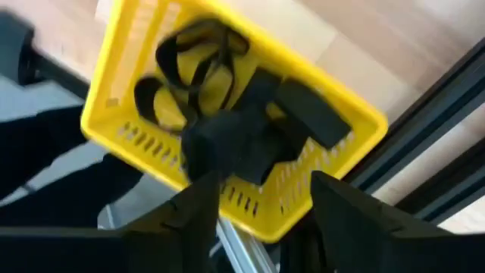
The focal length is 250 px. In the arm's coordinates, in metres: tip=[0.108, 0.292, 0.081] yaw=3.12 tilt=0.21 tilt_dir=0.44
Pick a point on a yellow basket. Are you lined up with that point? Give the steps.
Yellow basket: pixel (265, 208)
Going straight down, the gripper lands at: (277, 117)
Error right in the picture ≈ -0.004 m
Error up in the picture ≈ -0.066 m
Picture right, in the arm's axes = (cos(yaw), sin(yaw)) = (cos(3.12), sin(3.12)) = (-1.000, 0.022)
Picture up, in the arm's axes = (-sin(yaw), cos(yaw)) = (-0.022, -1.000)
Move = error right × picture right + error up × picture up = -0.004 × (-1.000, 0.022) + (-0.066) × (-0.022, -1.000) = (0.005, 0.066) m
New position = tip + move = (0.108, 0.292) + (0.005, 0.066) = (0.113, 0.358) m
Distance to move = √(0.005² + 0.066²) = 0.066 m
Lined up (within 0.02 m)? 0.066 ≥ 0.02, so no
